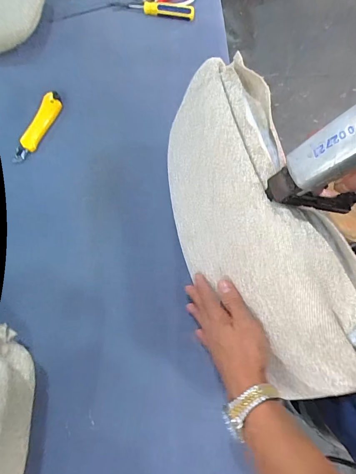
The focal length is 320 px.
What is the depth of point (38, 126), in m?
0.59
